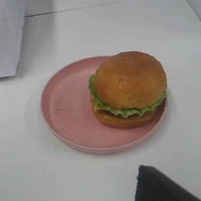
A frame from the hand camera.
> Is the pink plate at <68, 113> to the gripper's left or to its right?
right
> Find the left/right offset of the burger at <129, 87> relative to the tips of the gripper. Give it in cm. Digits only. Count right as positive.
9.3
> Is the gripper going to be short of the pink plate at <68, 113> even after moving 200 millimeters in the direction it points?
yes
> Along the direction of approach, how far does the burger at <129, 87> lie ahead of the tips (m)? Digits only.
0.241
